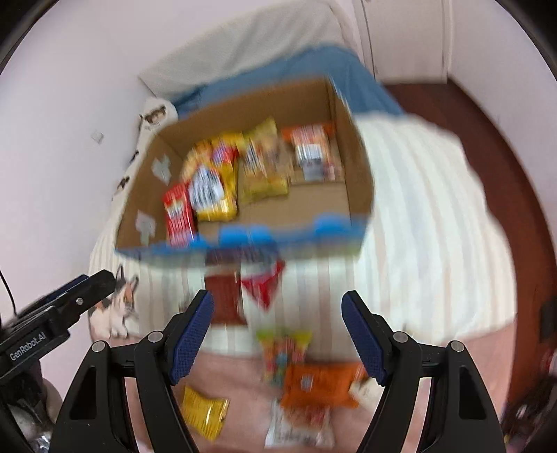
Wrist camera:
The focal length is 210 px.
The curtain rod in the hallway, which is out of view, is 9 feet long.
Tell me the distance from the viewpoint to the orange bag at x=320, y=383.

Somewhere near 226 mm.

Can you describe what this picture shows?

A black two-fingered gripper is above a bed, where colourful snack packets lie scattered in front of a cardboard box holding more packets.

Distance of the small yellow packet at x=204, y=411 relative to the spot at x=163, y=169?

My estimate is 447 mm.

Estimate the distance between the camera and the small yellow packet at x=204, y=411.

About 254 mm.

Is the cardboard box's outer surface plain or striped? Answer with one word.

Plain

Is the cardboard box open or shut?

It is open

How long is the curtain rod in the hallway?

9 feet

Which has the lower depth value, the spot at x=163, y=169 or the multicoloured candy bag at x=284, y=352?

It looks like the multicoloured candy bag at x=284, y=352 is nearer.

